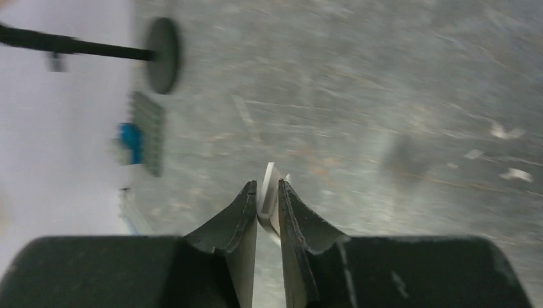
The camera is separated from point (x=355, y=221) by 9 inches.
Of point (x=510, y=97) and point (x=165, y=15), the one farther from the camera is point (x=165, y=15).
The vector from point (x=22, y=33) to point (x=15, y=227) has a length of 18 inches.
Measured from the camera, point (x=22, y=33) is 12 inches away.
